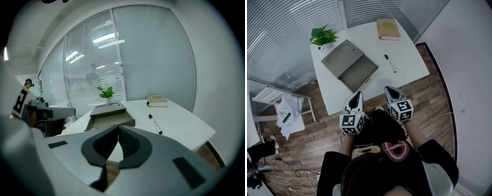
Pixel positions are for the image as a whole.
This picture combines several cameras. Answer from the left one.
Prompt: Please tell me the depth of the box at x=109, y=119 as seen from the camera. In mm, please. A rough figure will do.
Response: 348

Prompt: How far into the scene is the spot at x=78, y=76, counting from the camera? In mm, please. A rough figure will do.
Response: 758

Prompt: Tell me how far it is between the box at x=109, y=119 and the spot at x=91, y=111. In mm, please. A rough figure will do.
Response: 279

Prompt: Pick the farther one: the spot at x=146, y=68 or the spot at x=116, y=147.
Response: spot at x=146, y=68

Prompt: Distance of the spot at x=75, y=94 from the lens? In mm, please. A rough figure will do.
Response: 852

